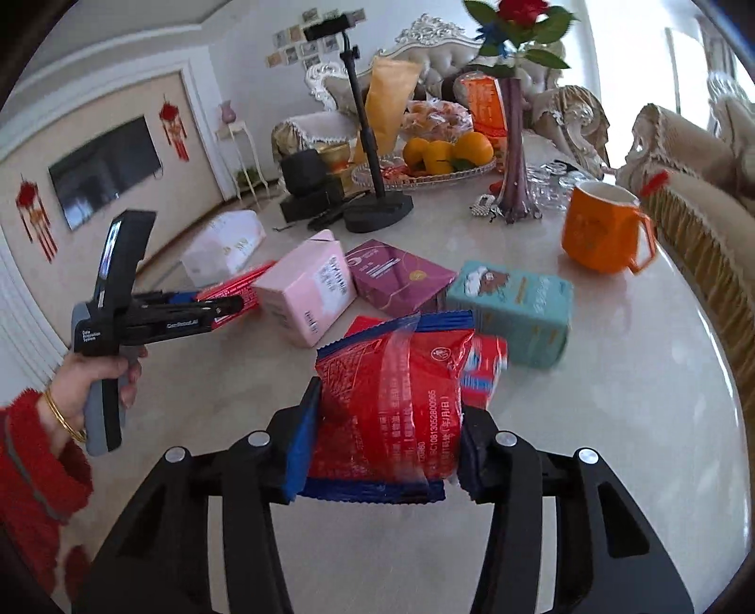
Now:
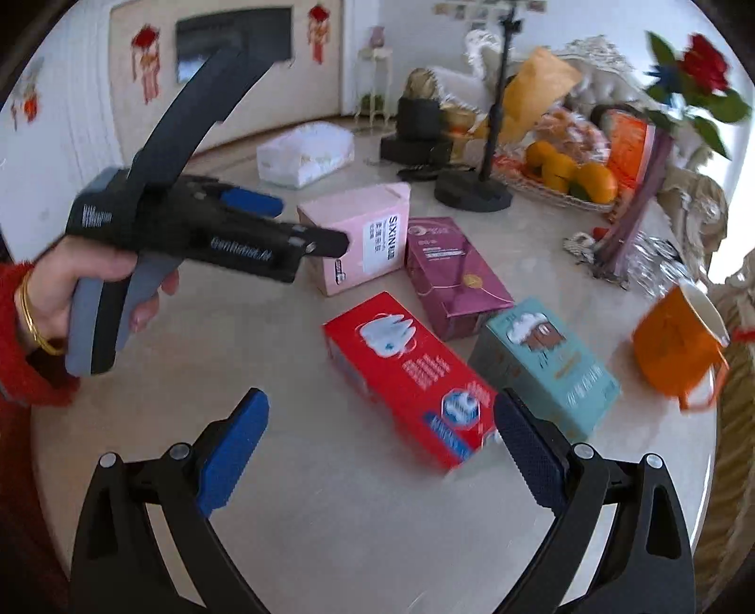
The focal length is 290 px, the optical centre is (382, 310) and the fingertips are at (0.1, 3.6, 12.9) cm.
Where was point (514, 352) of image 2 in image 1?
[477, 302]
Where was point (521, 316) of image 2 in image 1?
[468, 277]
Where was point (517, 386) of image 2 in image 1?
[493, 325]
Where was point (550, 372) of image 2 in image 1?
[511, 301]
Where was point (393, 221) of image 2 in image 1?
[333, 261]
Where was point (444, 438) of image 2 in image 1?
[465, 385]
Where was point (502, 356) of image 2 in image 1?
[471, 310]
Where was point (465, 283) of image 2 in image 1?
[413, 280]
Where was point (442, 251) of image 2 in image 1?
[382, 266]
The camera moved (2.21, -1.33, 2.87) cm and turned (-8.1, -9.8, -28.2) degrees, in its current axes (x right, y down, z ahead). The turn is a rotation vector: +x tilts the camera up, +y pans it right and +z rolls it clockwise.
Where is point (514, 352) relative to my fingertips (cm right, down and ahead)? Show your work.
Same point in image 1: (477, 302)
Lens distortion: small
Without the rotation = (477, 302) rotated by (8.1, 9.8, 28.2) degrees = (536, 322)
Shift in y = 322 - 352 = -30 px
Pixels from centre = 322 - 310 = 12 px
Depth = (focal length · move down - pixels from centre · move ahead) / shift = (290 · (-1.33) - 12 · 2.87) / (-30) = (-385.7 - 34.44) / (-30) = -420.14 / (-30) = 14.0 cm
Right of the camera ≈ 6.9 cm
Down from the camera ≈ 2.2 cm
Offset = (right, down, depth) - fingertips = (6.9, 2.2, 14.0) - (0.1, 3.6, 12.9) = (6.8, -1.4, 1.1) cm
If I closed now, would that point be between the fingertips? no
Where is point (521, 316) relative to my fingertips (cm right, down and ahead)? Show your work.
Same point in image 1: (468, 277)
Lens distortion: small
Without the rotation = (468, 277) rotated by (8.1, 9.8, 28.2) degrees = (542, 294)
Shift in y = 294 - 316 = -22 px
Pixels from centre = 294 - 310 = -16 px
Depth = (focal length · move down - pixels from centre · move ahead) / shift = (290 · (-1.33) - (-16) · 2.87) / (-22) = (-385.7 - (-45.92)) / (-22) = -339.78 / (-22) = 15.4 cm
Right of the camera ≈ 8.0 cm
Down from the camera ≈ 0.4 cm
Offset = (right, down, depth) - fingertips = (8.0, 0.4, 15.4) - (0.1, 3.6, 12.9) = (7.9, -3.2, 2.5) cm
If I closed now, would that point be between the fingertips? no
